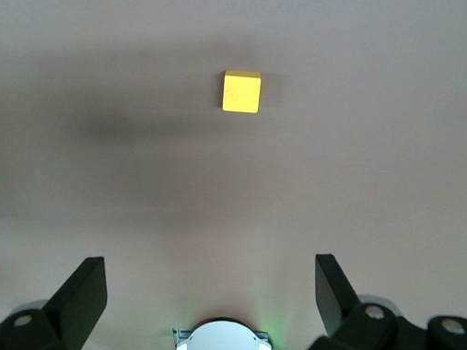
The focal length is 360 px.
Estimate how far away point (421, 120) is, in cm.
54.1
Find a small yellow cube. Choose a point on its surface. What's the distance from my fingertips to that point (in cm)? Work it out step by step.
Where the fingertips would meet: pixel (210, 262), depth ~ 16.4 cm
Small yellow cube: pixel (241, 84), depth ~ 47.9 cm
Ahead = object depth - fingertip depth = 47.9 - 16.4 = 31.5 cm
Right of the fingertips ~ 2.1 cm
Down from the fingertips ~ -12.4 cm
Total distance = sqrt(ahead**2 + right**2 + down**2) = sqrt(31.5**2 + 2.1**2 + (-12.4)**2) = 33.9 cm
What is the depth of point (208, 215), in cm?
61.0
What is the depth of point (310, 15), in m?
0.494
